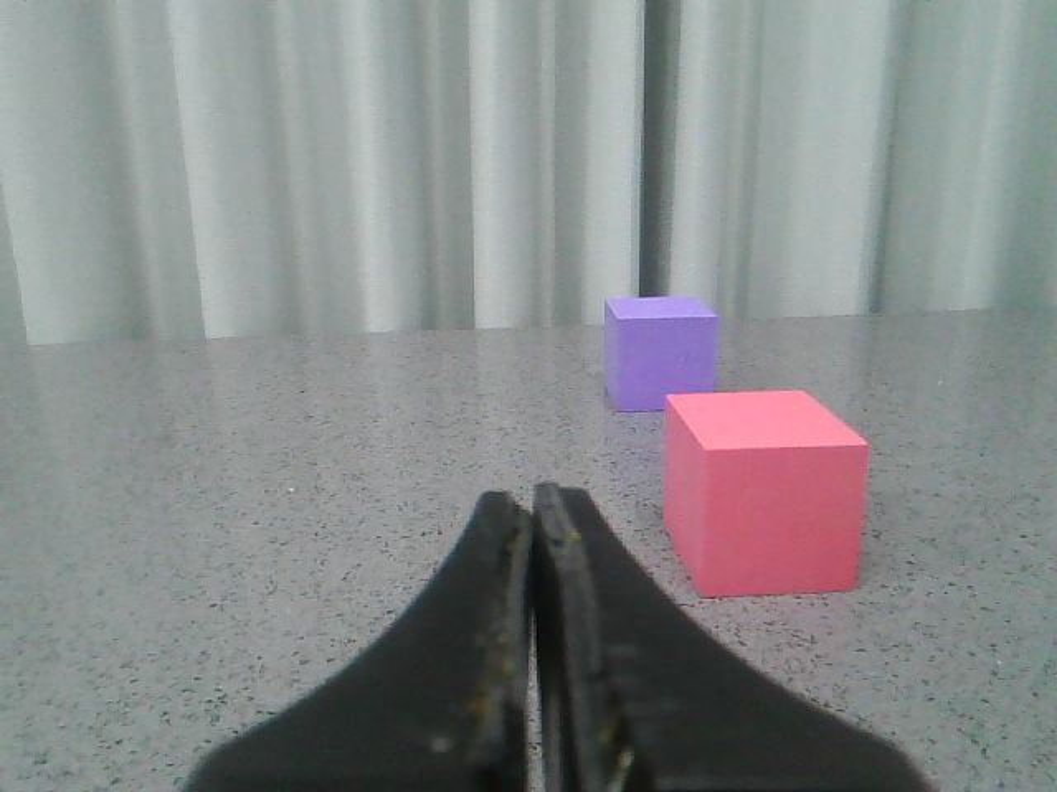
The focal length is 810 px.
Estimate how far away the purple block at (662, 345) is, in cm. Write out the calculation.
Real span: about 7.4 cm
Opposite edges: (662, 297), (662, 410)
Apparent span = 410 - 297 = 113 px
Distance from the camera = focal length * real span / apparent span = 810 * 7.4 / 113 = 53.0 cm
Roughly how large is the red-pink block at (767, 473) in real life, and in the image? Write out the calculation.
Real span: about 8.3 cm
Opposite edges: (767, 391), (767, 594)
Apparent span = 594 - 391 = 203 px
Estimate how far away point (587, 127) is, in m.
0.69
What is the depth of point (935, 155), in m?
0.74
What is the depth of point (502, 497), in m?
0.11
